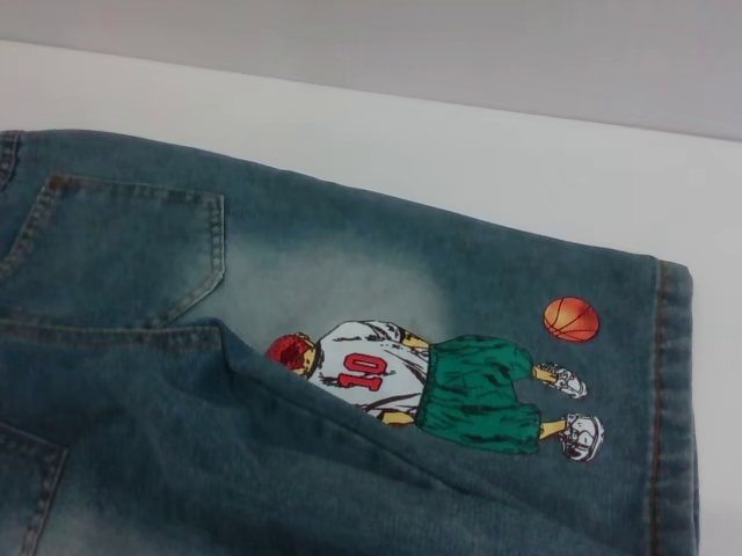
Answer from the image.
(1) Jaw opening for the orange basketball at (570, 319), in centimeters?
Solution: 2.7
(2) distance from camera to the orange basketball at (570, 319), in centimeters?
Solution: 35.3
